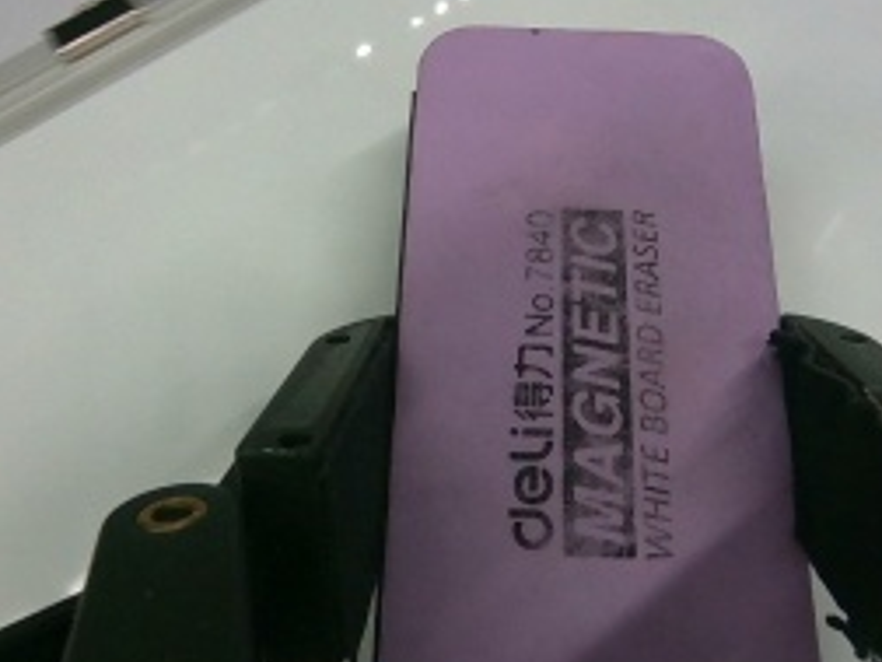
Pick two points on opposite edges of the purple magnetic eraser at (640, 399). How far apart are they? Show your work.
True size: about 4.4 cm
Edges: (397, 399), (782, 399)
Size in pixels = 782 - 397 = 385 px
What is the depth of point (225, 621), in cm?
5.3
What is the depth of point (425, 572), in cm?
7.9
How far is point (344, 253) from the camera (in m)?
0.137
